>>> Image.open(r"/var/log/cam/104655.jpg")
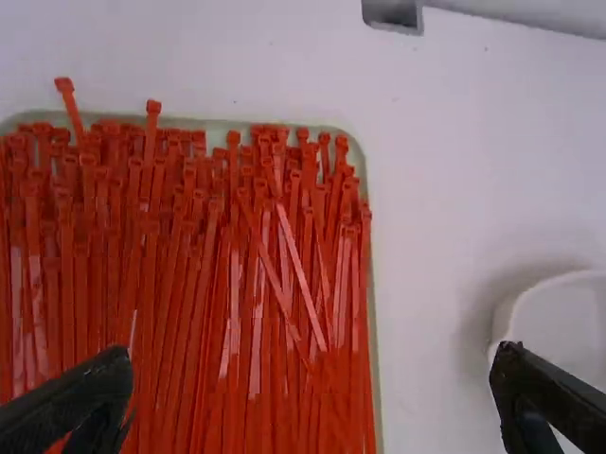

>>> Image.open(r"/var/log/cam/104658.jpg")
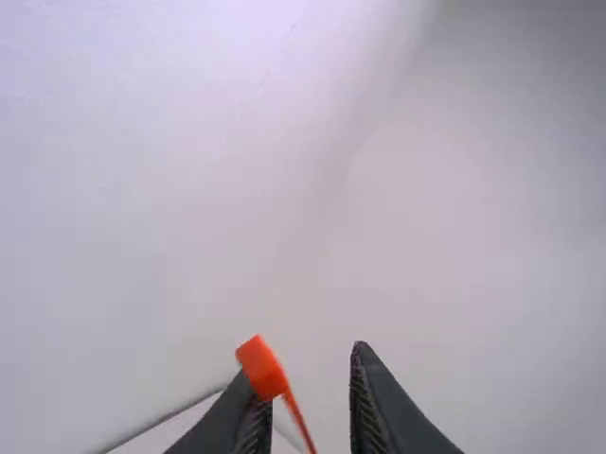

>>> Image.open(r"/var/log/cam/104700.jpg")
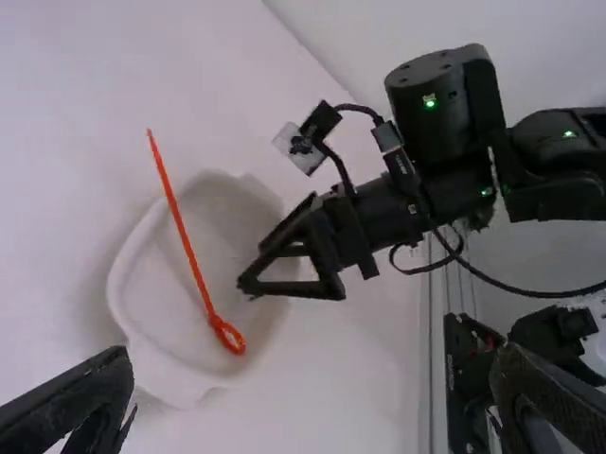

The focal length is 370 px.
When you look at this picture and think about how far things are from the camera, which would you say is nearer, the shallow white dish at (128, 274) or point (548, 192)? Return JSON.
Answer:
{"answer": "point (548, 192)"}
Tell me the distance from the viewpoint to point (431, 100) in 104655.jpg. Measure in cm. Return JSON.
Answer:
{"answer_cm": 35.7}
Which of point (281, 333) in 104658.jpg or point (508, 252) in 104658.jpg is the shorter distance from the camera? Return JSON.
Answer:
{"answer": "point (508, 252) in 104658.jpg"}
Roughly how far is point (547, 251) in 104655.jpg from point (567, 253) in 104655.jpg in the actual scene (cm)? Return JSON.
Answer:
{"answer_cm": 3.1}
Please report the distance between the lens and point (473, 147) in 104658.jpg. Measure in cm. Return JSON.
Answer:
{"answer_cm": 84.2}
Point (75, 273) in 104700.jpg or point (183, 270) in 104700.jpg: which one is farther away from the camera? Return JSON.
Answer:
{"answer": "point (183, 270) in 104700.jpg"}
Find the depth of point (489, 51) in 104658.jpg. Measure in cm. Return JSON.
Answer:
{"answer_cm": 84.5}
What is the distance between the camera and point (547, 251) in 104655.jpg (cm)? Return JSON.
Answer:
{"answer_cm": 39.5}
